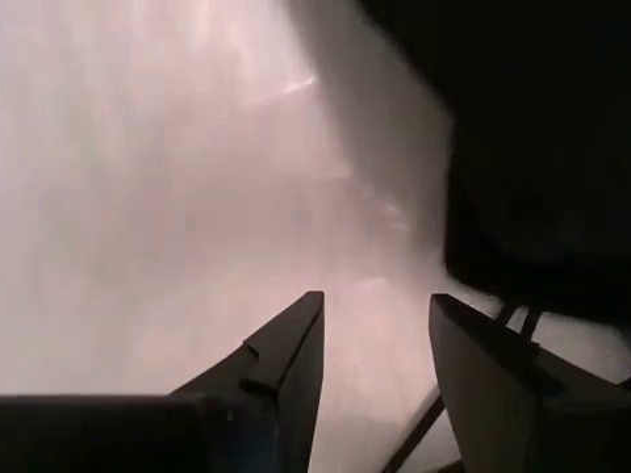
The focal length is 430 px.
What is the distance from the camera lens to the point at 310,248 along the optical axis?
0.158 m

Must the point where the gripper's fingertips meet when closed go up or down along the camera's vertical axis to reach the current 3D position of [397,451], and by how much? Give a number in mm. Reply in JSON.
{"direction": "down", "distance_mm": 76}

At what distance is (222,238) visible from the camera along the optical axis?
0.496ft

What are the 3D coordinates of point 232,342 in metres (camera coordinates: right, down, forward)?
(-0.031, 0.040, 0.160)

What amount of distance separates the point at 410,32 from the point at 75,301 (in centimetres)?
15.0

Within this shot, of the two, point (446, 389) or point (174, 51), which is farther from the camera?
point (174, 51)

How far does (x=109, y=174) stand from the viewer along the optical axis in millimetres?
141

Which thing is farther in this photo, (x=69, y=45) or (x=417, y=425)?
(x=417, y=425)

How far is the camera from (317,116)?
15.0 centimetres

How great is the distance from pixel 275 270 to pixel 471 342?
0.092m

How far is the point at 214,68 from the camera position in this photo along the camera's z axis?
141 mm

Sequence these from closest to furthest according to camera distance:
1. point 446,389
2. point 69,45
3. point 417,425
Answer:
point 446,389 → point 69,45 → point 417,425

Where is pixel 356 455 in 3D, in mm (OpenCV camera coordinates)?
(18, 93, 179)

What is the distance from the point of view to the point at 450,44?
0.496 feet

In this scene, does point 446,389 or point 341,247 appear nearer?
point 446,389

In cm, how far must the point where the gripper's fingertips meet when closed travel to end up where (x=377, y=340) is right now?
6.8

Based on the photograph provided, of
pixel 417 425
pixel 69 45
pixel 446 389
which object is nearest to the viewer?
pixel 446 389

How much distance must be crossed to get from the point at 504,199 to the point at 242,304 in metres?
0.108

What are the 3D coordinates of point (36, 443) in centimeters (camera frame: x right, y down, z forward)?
(-2.3, 1.7, 3.5)

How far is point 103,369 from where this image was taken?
0.497 ft

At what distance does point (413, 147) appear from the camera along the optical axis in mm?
161

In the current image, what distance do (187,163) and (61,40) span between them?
5.0 centimetres

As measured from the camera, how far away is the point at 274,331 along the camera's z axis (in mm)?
80

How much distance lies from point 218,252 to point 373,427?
99 mm

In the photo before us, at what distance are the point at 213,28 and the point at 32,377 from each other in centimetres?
13.2

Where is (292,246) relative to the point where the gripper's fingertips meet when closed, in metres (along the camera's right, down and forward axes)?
(-0.024, -0.015, 0.048)

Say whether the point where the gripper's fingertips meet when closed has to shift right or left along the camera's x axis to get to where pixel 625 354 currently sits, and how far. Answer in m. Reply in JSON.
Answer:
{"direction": "right", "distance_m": 0.134}
